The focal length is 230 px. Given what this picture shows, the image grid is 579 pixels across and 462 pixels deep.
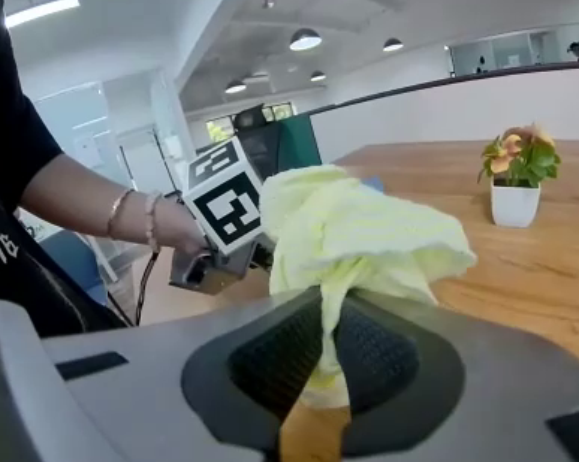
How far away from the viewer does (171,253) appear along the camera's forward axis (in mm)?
538

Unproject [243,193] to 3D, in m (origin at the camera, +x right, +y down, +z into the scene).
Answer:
(-0.040, -0.031, 0.195)

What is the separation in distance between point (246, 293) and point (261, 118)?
153.1 centimetres

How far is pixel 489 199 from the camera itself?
310mm

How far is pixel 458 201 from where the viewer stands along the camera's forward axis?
34.8 centimetres

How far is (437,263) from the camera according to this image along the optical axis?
100mm

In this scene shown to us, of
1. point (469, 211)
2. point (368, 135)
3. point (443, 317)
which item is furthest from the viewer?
point (368, 135)

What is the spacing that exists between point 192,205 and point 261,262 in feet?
0.311

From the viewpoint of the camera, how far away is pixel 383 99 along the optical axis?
2.618 ft

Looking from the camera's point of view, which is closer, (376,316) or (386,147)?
(376,316)

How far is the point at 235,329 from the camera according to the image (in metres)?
0.076

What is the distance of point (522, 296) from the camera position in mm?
163

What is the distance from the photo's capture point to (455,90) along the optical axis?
1.825 feet

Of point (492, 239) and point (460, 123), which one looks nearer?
point (492, 239)

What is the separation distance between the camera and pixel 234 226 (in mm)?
205

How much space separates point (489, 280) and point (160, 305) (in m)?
0.467

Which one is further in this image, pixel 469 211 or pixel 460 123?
pixel 460 123

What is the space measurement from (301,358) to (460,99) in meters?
0.898

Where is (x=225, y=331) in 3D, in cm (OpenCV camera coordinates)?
(-2.1, 3.3, 7.5)

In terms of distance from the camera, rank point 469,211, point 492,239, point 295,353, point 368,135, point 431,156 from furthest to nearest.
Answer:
point 368,135 → point 431,156 → point 469,211 → point 492,239 → point 295,353

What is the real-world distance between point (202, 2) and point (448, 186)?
275.2 centimetres

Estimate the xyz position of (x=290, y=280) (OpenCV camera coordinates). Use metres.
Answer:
(0.000, 0.024, 0.111)

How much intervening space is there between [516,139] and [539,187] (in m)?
0.071
